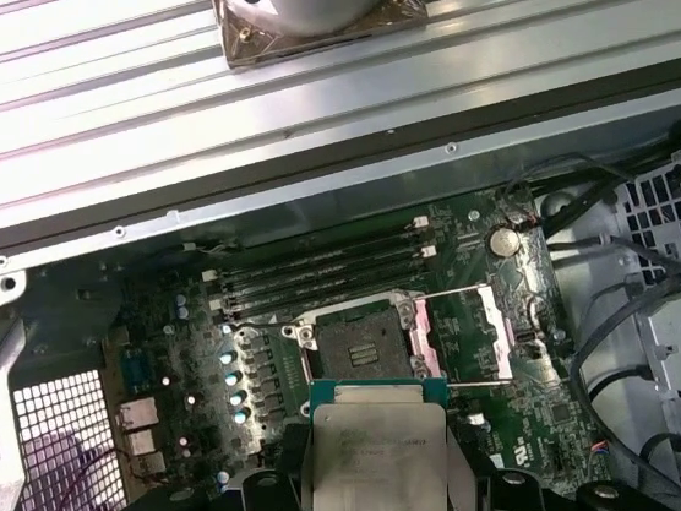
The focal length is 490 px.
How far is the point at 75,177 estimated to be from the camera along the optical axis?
37.6 centimetres

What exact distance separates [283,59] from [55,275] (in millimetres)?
237

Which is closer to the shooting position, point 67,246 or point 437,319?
point 67,246

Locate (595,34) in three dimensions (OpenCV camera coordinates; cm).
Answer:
(19.6, -17.0, 36.7)

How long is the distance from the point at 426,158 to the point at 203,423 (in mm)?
246

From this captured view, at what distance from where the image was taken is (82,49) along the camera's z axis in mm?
383

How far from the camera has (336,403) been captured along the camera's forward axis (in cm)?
15.6

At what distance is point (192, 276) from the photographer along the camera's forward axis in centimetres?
34.6

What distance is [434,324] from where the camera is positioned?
336 mm

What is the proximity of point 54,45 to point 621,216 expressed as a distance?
451 mm

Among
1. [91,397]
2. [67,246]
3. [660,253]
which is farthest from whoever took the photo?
[660,253]

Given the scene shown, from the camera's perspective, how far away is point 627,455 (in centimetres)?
30.9

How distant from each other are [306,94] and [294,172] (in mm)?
202

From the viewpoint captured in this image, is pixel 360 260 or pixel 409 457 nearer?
pixel 409 457

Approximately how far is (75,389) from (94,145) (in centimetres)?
19.4

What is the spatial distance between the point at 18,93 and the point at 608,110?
41.0 centimetres

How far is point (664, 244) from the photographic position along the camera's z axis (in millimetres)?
306

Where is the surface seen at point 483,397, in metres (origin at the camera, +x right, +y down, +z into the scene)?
(0.098, 0.097, 0.330)

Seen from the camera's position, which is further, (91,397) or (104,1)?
(104,1)

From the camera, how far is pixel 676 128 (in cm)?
28.8

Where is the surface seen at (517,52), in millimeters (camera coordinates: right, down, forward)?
(136, -157, 370)

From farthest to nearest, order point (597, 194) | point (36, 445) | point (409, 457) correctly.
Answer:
point (597, 194), point (36, 445), point (409, 457)

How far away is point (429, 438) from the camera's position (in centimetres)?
15.3
